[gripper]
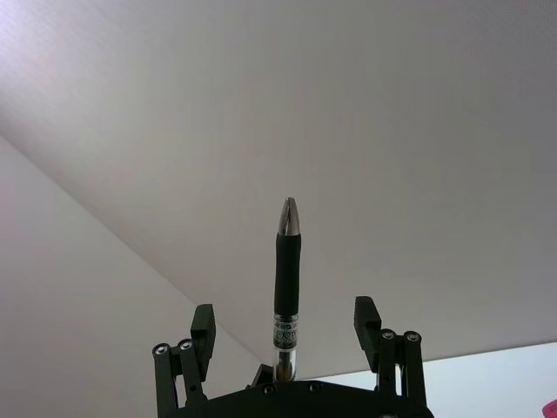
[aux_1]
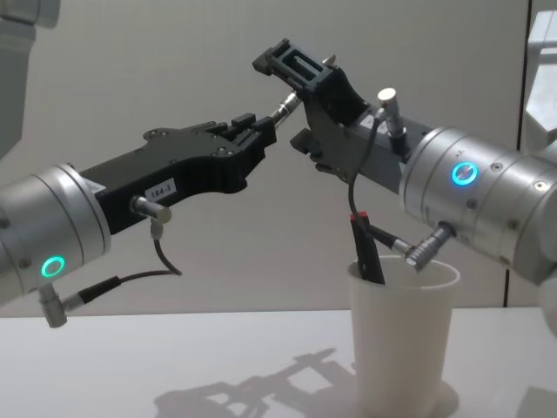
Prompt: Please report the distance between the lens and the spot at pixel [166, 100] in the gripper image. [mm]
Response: 399

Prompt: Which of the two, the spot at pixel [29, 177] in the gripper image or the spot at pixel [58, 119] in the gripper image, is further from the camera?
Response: spot at pixel [29, 177] in the gripper image

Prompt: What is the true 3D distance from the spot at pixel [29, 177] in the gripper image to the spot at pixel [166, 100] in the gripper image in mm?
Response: 581

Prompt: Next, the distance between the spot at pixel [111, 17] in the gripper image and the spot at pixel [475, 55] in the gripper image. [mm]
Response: 349

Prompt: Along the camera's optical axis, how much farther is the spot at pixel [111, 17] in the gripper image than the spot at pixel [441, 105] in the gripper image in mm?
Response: 112

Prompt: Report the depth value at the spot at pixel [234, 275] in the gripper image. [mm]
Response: 588

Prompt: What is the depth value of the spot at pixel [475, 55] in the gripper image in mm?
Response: 216

